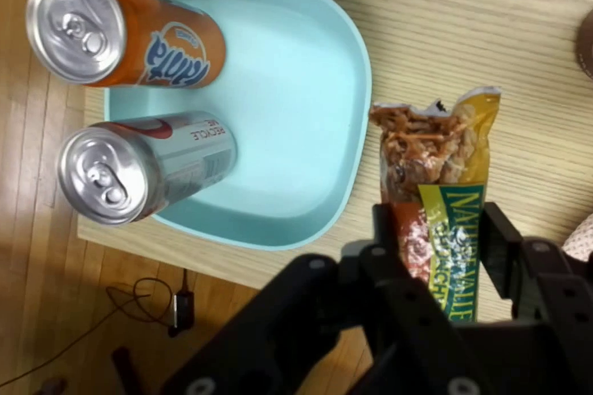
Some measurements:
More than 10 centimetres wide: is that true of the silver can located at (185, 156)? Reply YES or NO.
NO
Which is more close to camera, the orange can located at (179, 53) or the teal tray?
the orange can
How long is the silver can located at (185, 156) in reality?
10.9 centimetres
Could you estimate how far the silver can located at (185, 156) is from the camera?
24.6 centimetres
